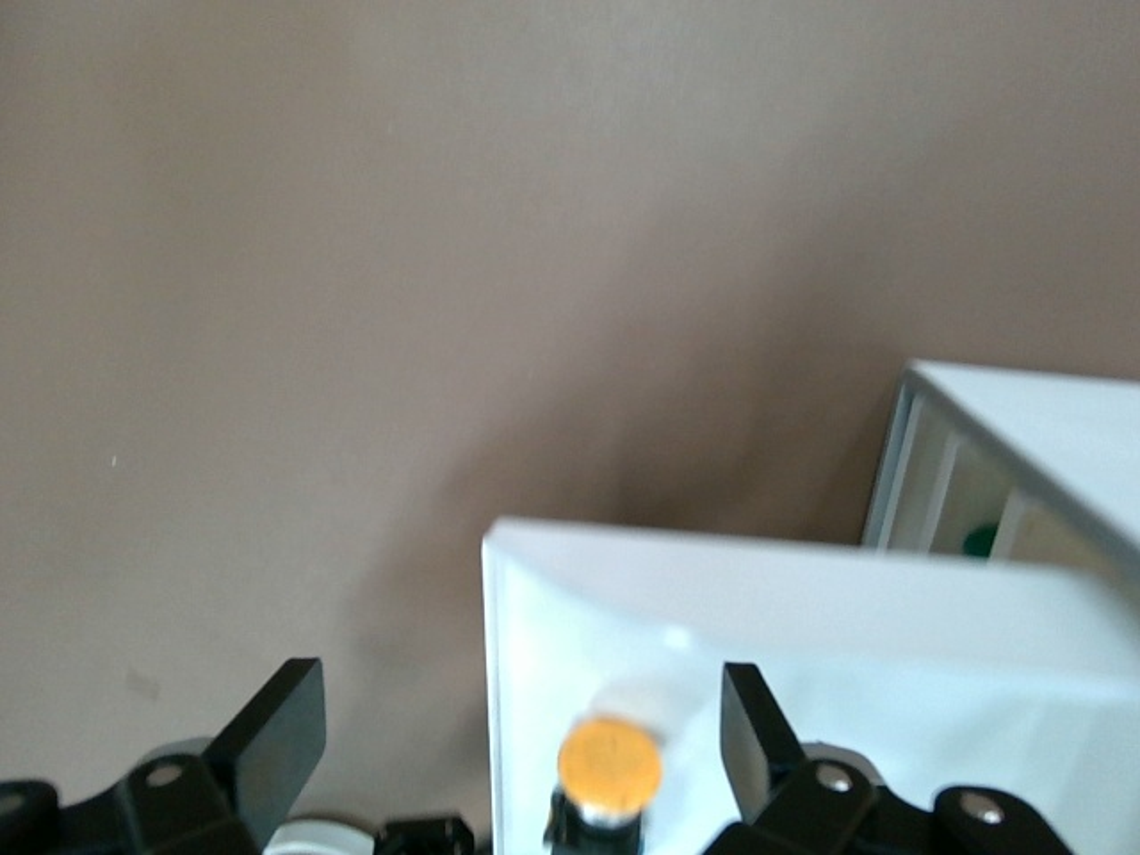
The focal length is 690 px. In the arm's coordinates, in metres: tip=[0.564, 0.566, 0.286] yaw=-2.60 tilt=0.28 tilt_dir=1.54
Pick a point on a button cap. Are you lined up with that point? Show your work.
Button cap: pixel (610, 761)
Spot straight below the gripper: (623, 365)
Gap right in the picture ≈ 0.013 m
Gap up in the picture ≈ -0.091 m
Picture right, in the arm's axes = (cos(yaw), sin(yaw)) = (cos(-2.60), sin(-2.60)) = (-0.857, -0.516)
Picture up, in the arm's axes = (-sin(yaw), cos(yaw)) = (0.516, -0.857)
Move = gap right × picture right + gap up × picture up = 0.013 × (-0.857, -0.516) + (-0.091) × (0.516, -0.857) = (-0.058, 0.071) m
Goal = tip + move = (0.564, 0.566) + (-0.058, 0.071) = (0.506, 0.637) m
Distance to move = √((-0.058)² + 0.071²) = 0.092 m
Lined up (within 0.02 m)? 0.092 ≥ 0.02, so no
